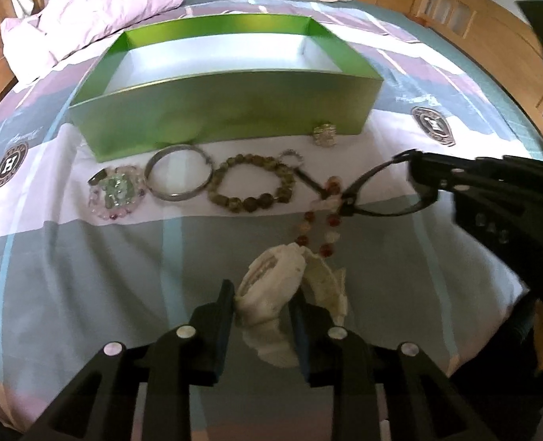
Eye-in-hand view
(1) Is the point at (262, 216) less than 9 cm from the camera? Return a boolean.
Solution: False
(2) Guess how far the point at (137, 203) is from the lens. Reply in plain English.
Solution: The image puts the point at (137, 203) at a depth of 17.5 cm.
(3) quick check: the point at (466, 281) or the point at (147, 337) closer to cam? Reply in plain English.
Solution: Comparing the point at (466, 281) with the point at (147, 337), the nearer to the camera is the point at (147, 337).
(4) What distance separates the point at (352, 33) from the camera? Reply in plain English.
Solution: The point at (352, 33) has a depth from the camera of 44.4 cm.
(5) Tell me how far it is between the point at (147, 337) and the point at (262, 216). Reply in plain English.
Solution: The estimated distance from the point at (262, 216) to the point at (147, 337) is 11.8 cm.
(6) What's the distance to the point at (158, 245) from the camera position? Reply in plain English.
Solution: The image puts the point at (158, 245) at a depth of 16.1 cm.
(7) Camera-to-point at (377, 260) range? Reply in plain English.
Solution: The distance from the camera to the point at (377, 260) is 17.4 cm.
